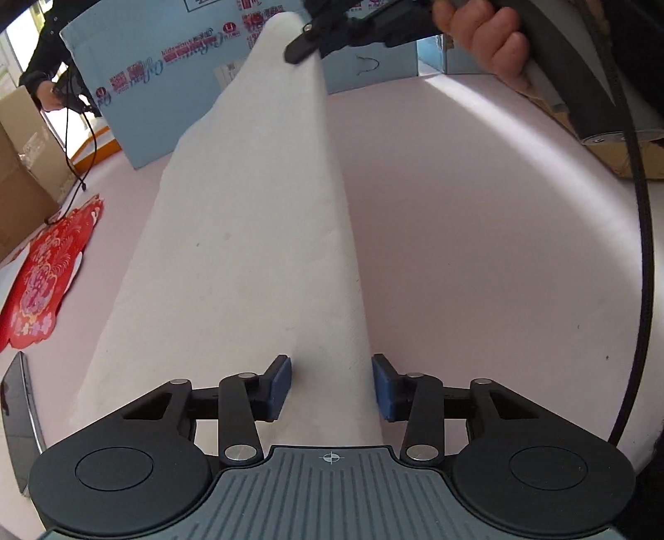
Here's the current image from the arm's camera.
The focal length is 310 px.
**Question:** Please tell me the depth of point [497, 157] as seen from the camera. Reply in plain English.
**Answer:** The distance between the lens and point [497, 157] is 26 cm.

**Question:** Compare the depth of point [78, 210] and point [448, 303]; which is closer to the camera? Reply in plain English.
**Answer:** Comparing point [78, 210] with point [448, 303], the nearer to the camera is point [448, 303].

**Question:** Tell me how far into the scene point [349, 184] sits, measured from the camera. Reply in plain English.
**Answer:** From the lens, point [349, 184] is about 26 cm away.

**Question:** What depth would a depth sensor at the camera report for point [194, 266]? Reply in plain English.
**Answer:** The distance from the camera to point [194, 266] is 22 cm.

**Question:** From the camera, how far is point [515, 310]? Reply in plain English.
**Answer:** The distance from the camera to point [515, 310] is 17 cm.

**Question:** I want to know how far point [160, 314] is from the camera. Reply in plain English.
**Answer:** From the viewpoint of this photo, point [160, 314] is 20 cm away.

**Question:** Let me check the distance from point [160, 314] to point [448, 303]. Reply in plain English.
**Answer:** From point [160, 314] to point [448, 303] it is 20 cm.

